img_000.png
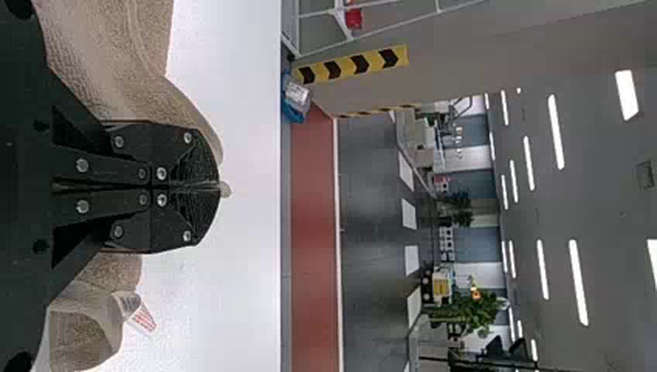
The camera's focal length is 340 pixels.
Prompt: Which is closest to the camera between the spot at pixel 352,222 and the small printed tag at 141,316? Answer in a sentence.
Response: Checking the spot at pixel 352,222 against the small printed tag at 141,316, the one with less depth is the small printed tag at 141,316.

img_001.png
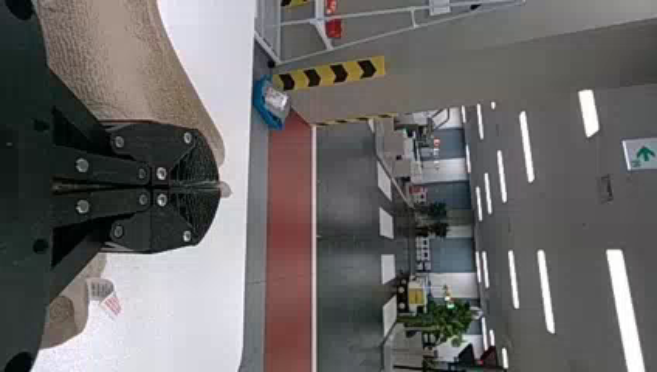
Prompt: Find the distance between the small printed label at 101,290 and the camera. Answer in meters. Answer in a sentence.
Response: The estimated depth of the small printed label at 101,290 from the camera is 0.25 m.

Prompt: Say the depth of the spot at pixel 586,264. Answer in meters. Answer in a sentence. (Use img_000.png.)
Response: The spot at pixel 586,264 lies at roughly 4.81 m from the camera.

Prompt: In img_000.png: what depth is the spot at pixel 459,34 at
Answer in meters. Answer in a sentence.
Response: Looking through the camera, the spot at pixel 459,34 is about 1.95 m away.

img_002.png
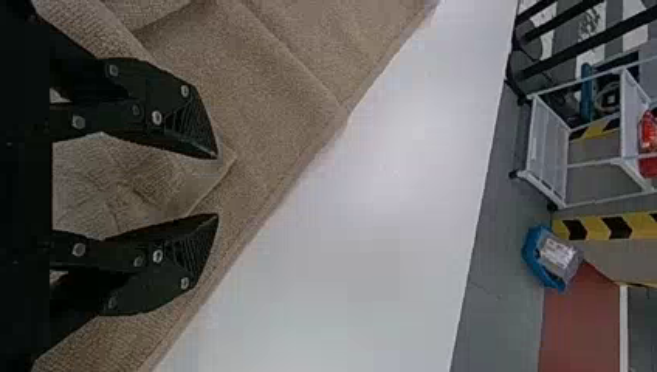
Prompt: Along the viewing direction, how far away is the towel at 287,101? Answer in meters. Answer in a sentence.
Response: From the lens, the towel at 287,101 is about 0.25 m away.

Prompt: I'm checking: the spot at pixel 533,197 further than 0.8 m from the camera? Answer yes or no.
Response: Yes

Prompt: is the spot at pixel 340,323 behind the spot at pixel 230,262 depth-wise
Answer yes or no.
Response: Yes

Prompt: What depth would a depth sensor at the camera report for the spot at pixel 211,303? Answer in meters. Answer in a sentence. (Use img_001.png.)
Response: The spot at pixel 211,303 sits 0.37 m from the camera.

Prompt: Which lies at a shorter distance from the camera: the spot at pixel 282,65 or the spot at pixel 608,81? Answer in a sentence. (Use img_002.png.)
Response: Comparing the spot at pixel 282,65 and the spot at pixel 608,81, the smaller distance from the camera belongs to the spot at pixel 282,65.

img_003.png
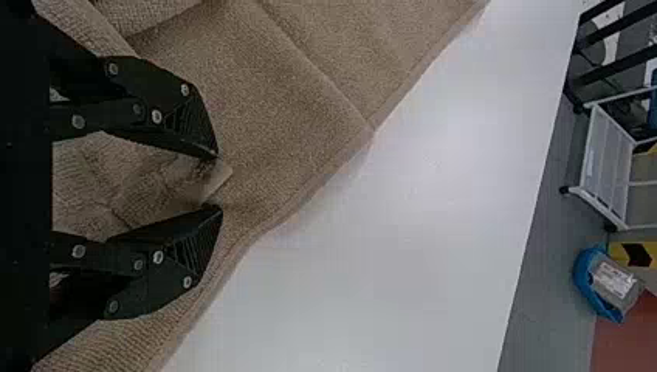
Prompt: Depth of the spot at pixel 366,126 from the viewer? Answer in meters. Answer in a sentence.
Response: The z-distance from the camera to the spot at pixel 366,126 is 0.24 m.

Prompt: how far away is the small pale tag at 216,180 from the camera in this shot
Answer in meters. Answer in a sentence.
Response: The distance between the lens and the small pale tag at 216,180 is 0.19 m.

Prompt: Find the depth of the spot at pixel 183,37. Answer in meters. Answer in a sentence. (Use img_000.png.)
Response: The distance between the lens and the spot at pixel 183,37 is 0.30 m.

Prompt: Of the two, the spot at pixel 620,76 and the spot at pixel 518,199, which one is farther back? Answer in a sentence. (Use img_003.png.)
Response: Between the spot at pixel 620,76 and the spot at pixel 518,199, the object deeper in the scene is the spot at pixel 620,76.

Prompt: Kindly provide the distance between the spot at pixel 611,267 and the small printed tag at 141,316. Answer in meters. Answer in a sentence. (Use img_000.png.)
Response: The Euclidean distance from the spot at pixel 611,267 to the small printed tag at 141,316 measures 5.23 m.

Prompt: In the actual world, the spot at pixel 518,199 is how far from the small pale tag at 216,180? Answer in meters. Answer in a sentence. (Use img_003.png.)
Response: The spot at pixel 518,199 and the small pale tag at 216,180 are 0.27 m apart.

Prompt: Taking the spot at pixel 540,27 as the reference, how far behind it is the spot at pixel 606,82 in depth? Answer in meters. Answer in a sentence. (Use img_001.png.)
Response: Seen from the camera, the spot at pixel 606,82 lies further off than the spot at pixel 540,27 by about 0.47 m.

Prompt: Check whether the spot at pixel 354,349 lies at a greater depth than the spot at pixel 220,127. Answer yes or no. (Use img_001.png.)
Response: Yes

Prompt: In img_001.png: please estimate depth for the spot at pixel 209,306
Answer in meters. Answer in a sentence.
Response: The spot at pixel 209,306 appears at a camera distance of 0.36 m.

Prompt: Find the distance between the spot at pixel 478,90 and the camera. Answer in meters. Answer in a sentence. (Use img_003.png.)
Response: The estimated depth of the spot at pixel 478,90 from the camera is 0.32 m.

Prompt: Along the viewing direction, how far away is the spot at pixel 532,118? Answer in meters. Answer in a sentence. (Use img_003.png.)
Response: Along the camera's viewing axis, the spot at pixel 532,118 is 0.35 m out.

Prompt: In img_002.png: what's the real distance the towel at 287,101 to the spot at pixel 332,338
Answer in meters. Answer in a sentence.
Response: Measured point to point, the towel at 287,101 and the spot at pixel 332,338 are 0.18 m apart.

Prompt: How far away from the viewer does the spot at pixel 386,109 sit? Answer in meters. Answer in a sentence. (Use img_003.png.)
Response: As far as I can tell, the spot at pixel 386,109 is 0.26 m from the camera.

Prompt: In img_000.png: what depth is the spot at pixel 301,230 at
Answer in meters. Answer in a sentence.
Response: From where the picture was taken, the spot at pixel 301,230 is about 2.32 m away.

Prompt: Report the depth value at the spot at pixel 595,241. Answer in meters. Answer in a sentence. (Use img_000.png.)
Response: The z-distance from the camera to the spot at pixel 595,241 is 4.42 m.

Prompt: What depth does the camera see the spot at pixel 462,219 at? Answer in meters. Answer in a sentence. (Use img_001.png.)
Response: The spot at pixel 462,219 appears at a camera distance of 13.09 m.

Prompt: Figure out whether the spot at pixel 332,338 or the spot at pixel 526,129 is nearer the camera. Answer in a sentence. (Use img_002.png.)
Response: Of the spot at pixel 332,338 and the spot at pixel 526,129, the one nearer the lens is the spot at pixel 332,338.

